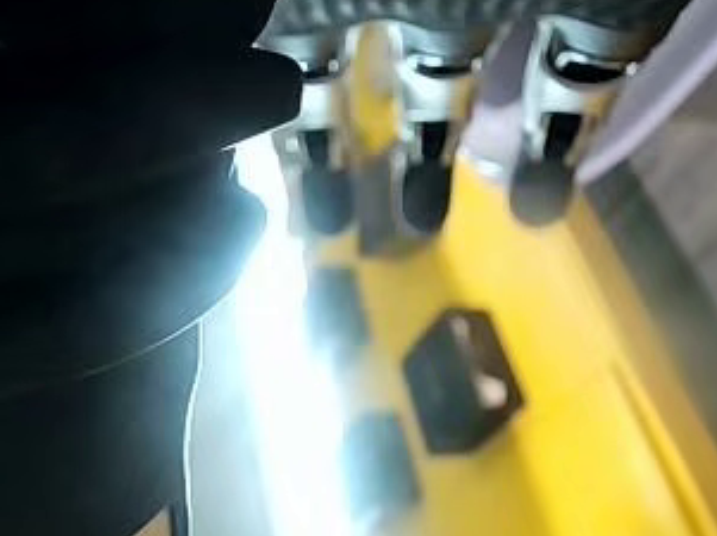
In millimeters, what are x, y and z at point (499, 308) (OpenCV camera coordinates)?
(111, 33, 576)

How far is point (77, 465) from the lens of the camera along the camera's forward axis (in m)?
0.060

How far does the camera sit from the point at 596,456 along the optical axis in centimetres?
48.7

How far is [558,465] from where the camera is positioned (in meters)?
0.513

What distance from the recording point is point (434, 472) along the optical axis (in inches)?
25.71

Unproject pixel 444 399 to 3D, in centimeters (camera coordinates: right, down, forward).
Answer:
(7.5, 11.5, 62.6)

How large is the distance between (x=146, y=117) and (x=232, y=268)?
0.017 m

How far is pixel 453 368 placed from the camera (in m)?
0.615

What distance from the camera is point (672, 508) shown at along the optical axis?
0.469 meters

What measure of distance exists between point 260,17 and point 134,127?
0.015m

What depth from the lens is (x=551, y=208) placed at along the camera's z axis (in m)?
0.152

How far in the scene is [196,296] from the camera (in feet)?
0.200

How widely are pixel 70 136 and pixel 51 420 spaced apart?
0.92 inches

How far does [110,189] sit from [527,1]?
0.192 feet

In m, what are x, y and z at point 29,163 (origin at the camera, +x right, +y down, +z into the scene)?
(-0.022, -0.007, 0.047)

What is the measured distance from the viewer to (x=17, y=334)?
5.1 centimetres
